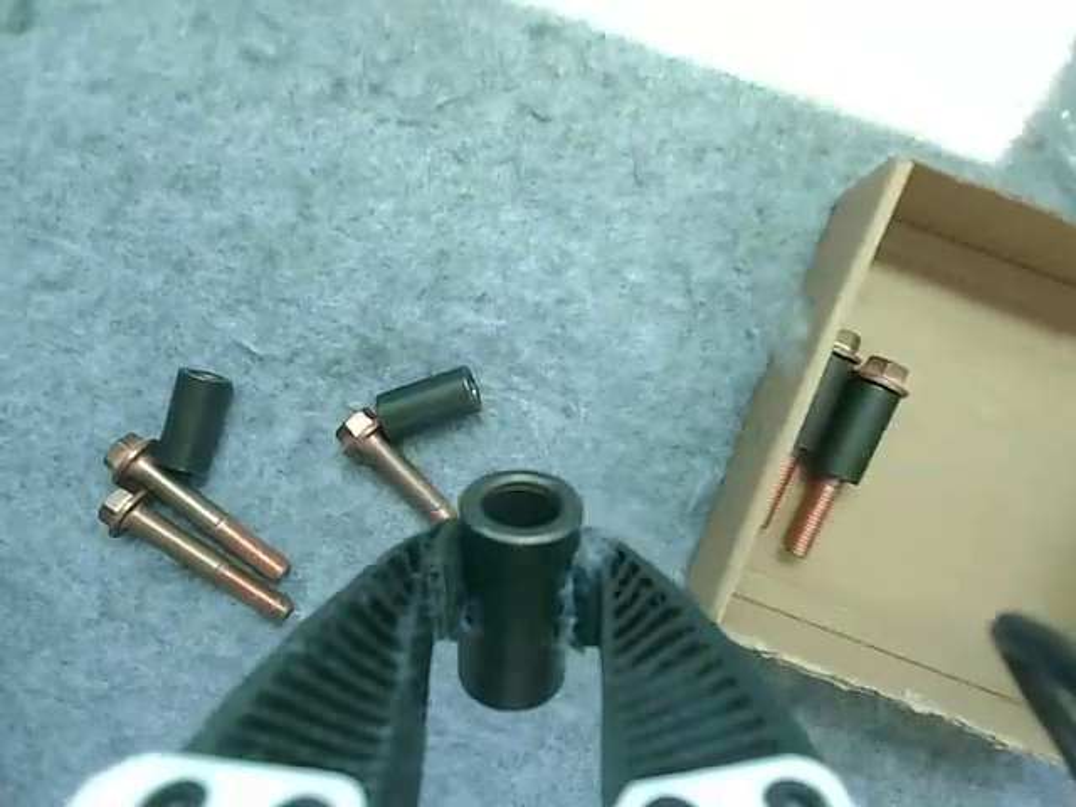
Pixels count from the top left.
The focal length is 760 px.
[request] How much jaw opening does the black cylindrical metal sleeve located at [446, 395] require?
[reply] 1.7 centimeters
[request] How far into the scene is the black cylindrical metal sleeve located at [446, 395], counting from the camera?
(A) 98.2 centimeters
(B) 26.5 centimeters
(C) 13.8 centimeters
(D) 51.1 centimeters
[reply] B
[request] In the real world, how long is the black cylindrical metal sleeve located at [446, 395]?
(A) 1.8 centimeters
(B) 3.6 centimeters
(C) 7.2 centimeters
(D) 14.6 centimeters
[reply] B
